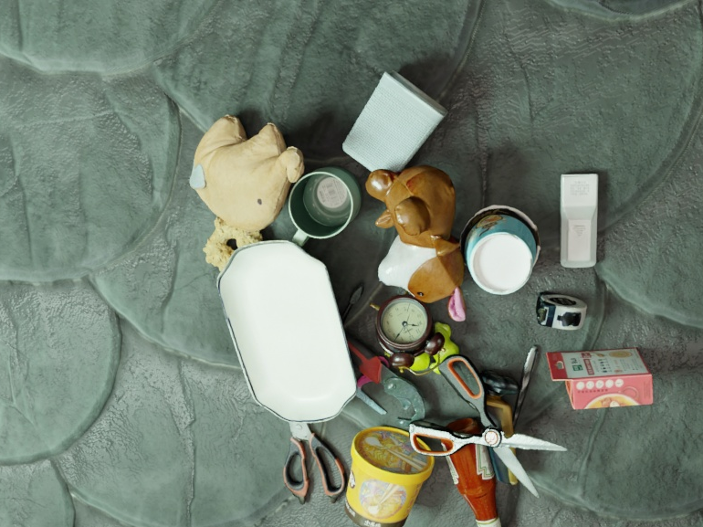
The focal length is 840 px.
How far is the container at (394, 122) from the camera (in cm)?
107.1
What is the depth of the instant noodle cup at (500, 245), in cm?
108.5
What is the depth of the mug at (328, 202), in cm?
109.5
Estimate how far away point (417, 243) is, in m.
0.996
